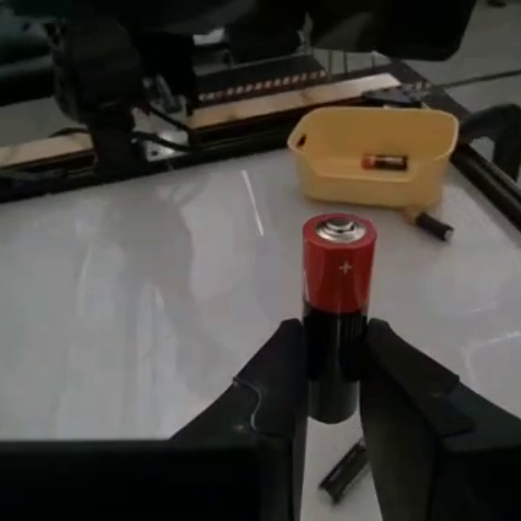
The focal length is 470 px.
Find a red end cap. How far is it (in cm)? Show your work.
Pixel: (335, 262)
Edge pixels: (304, 264), (372, 264)
Apparent size = 372 − 304 = 68 px
True size ≈ 1.3 cm
Depth = focal length × true size ÷ apparent size = 470 × 1.3 ÷ 68 = 9.0 cm
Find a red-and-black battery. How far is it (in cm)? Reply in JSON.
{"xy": [339, 233], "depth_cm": 8.9}
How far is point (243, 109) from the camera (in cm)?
66.5
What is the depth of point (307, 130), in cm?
49.9
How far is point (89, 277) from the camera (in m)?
0.43
